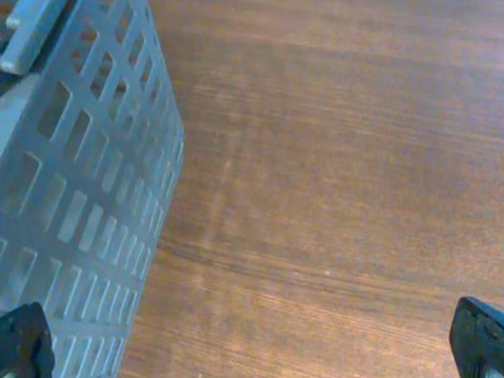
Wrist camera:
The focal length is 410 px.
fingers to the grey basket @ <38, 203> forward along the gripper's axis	89 millimeters.
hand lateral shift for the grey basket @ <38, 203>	Left 97 millimeters.
